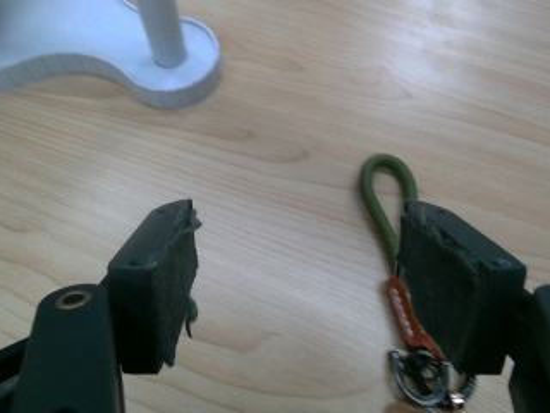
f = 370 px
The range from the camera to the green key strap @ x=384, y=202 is 199 millimeters.
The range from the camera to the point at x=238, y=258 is 184 millimeters.
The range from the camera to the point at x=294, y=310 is 175 millimeters.
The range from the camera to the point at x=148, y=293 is 68 millimeters.
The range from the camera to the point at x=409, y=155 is 211 millimeters.
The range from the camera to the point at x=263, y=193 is 198 millimeters.
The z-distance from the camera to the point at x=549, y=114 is 227 millimeters.
